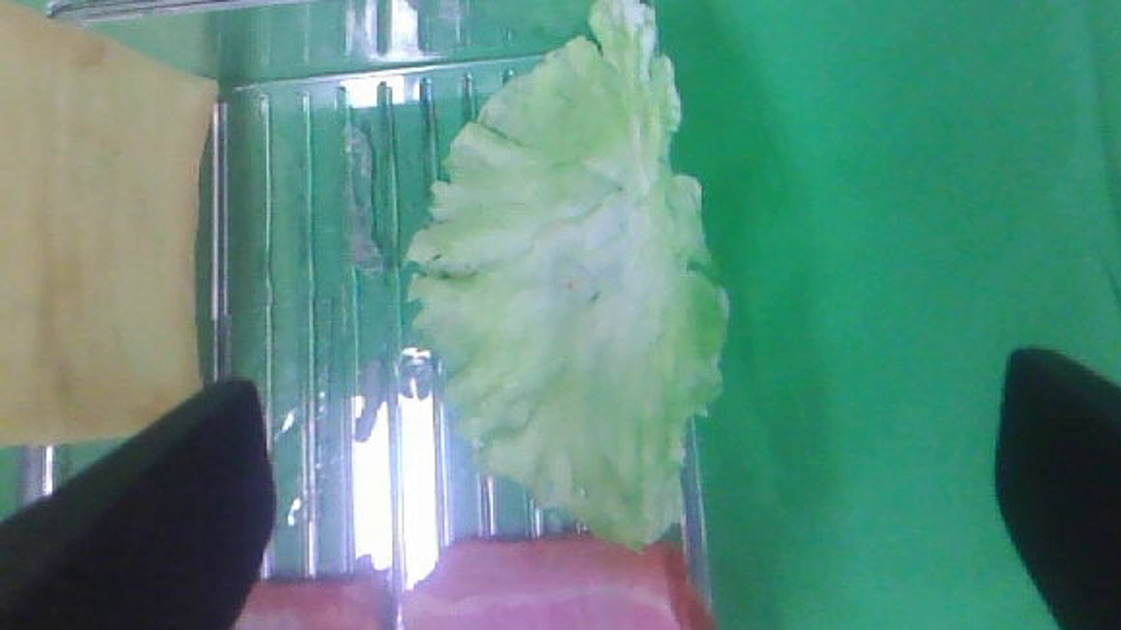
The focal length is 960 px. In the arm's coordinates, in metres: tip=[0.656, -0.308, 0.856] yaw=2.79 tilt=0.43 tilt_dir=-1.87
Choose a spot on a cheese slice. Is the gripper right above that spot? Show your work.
Cheese slice: at (105, 128)
Where the gripper would land: (618, 352)
Gap right in the picture ≈ -0.115 m
Gap up in the picture ≈ 0.048 m
Picture right, in the arm's axes = (cos(yaw), sin(yaw)) = (cos(2.79), sin(2.79)) = (-0.939, 0.344)
Picture up, in the arm's axes = (-sin(yaw), cos(yaw)) = (-0.344, -0.939)
Move = gap right × picture right + gap up × picture up = -0.115 × (-0.939, 0.344) + 0.048 × (-0.344, -0.939) = (0.091, -0.085) m
Goal = tip + move = (0.656, -0.308) + (0.091, -0.085) = (0.747, -0.393) m
Length of the move = √(0.091² + (-0.085)²) = 0.125 m
Lined up (within 0.02 m)? 0.125 ≥ 0.02, so no
